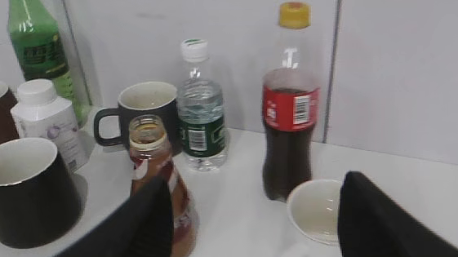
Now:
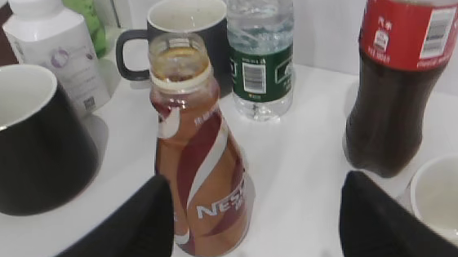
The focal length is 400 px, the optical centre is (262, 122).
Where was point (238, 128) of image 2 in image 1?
[187, 176]
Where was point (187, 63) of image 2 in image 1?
[152, 132]
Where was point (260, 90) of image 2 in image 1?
[202, 148]
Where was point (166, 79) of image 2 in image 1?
[140, 142]
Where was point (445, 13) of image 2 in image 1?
[303, 98]
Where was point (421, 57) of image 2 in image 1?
[295, 123]
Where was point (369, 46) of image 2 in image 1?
[265, 117]
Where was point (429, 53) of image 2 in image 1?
[299, 121]
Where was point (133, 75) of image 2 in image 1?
[107, 142]
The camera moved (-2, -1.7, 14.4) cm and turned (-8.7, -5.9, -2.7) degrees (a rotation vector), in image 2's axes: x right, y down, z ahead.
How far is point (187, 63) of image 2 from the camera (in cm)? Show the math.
Match in image 1: (152, 132)
Lens distortion: small
Without the rotation = (152, 132) rotated by (8.7, 5.9, 2.7) degrees = (196, 67)
Parallax in x = 196 − 187 = 9 px, too small to triangulate
Estimated depth ≈ 18.5 cm
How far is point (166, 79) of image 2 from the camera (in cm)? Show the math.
Match in image 1: (140, 142)
Lens distortion: small
Without the rotation = (140, 142) rotated by (8.7, 5.9, 2.7) degrees = (184, 77)
Parallax in x = 184 − 166 = 18 px
Pixels from centre = 184 − 262 = -78 px
Depth = (focal length × move right − pixels from centre × move ahead) ÷ parallax = (400 × (-2) − (-78) × 14.4) ÷ 18 = (-800 − (-1123.2)) ÷ 18 = 323.2 ÷ 18 = 18.0 cm
